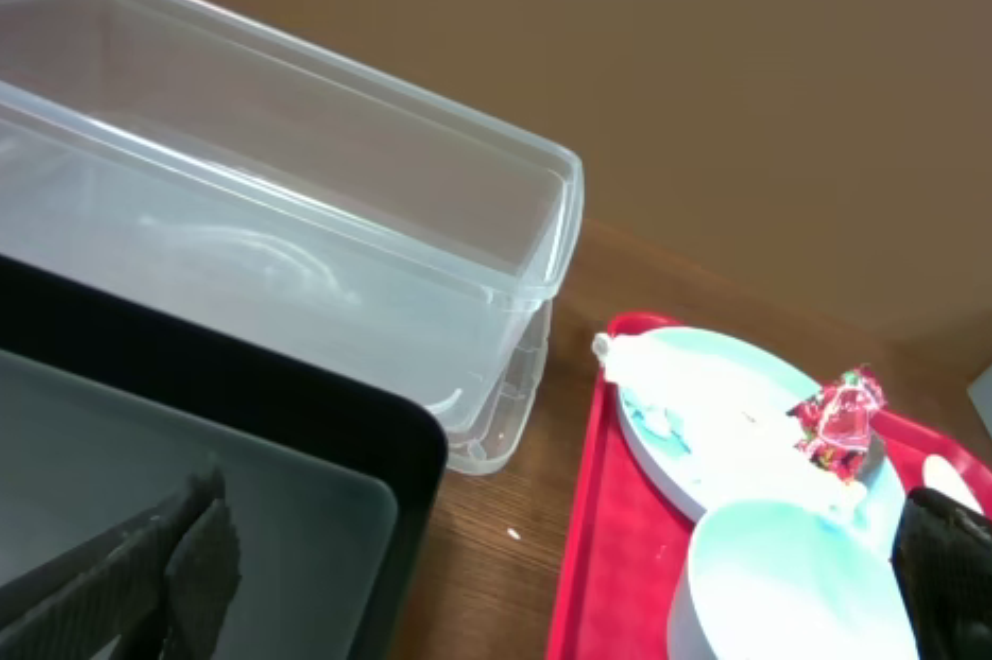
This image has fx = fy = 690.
The black tray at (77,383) is positioned to the gripper's left.
Ignoring sideways offset, the black tray is ahead of the fingertips along the gripper's axis by 16.2 cm.
